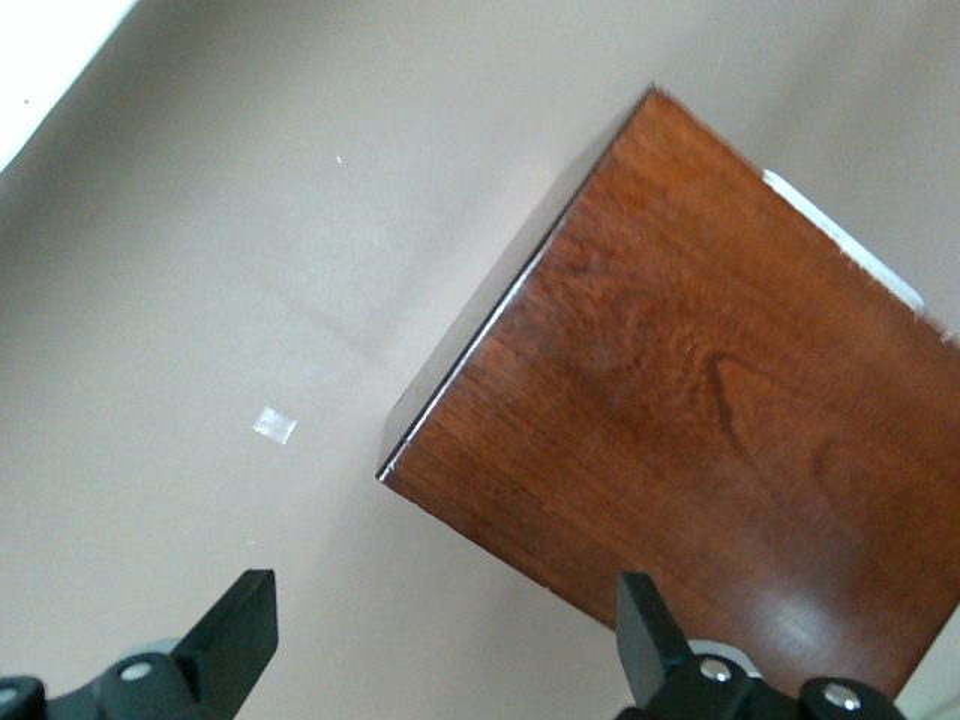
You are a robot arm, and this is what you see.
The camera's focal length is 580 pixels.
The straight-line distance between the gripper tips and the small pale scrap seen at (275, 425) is 37.3 centimetres.
